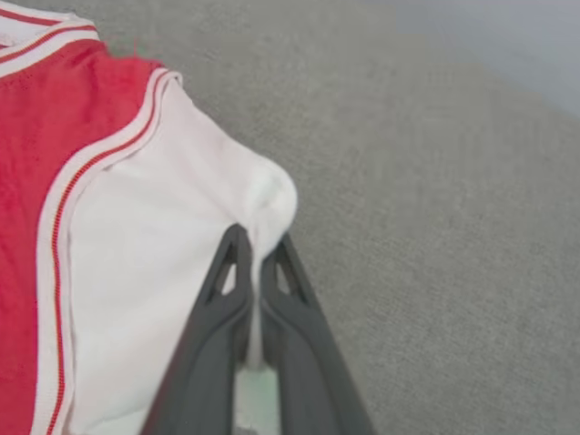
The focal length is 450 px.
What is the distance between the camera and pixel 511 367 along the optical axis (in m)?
0.24

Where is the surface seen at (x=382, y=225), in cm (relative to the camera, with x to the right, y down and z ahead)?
(4.9, 0.3, 24.2)

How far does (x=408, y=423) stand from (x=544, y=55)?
402mm

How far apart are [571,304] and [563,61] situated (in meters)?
0.30

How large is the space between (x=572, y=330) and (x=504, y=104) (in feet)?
0.47

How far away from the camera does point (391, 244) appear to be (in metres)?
0.24

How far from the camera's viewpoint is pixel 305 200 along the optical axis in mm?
233

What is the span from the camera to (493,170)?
0.27m

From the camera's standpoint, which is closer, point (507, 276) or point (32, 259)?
point (32, 259)

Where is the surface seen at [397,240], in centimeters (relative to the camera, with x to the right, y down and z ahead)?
(5.6, 1.2, 24.2)

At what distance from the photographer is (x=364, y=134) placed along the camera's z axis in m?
0.26

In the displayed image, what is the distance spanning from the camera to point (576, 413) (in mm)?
246

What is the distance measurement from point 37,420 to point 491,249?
0.775ft

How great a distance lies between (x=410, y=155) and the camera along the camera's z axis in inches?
10.22

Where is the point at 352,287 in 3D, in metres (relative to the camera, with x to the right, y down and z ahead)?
(0.031, 0.034, 0.228)

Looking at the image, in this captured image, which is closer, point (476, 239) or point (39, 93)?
point (39, 93)

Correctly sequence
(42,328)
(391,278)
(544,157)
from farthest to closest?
(544,157)
(391,278)
(42,328)

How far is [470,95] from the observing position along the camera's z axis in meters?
0.29

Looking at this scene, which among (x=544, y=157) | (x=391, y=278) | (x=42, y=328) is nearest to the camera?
(x=42, y=328)

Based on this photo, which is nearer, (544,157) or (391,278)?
(391,278)

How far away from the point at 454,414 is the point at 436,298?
57 mm

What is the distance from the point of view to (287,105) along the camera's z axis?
0.25 metres

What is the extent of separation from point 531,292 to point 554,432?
0.07 m
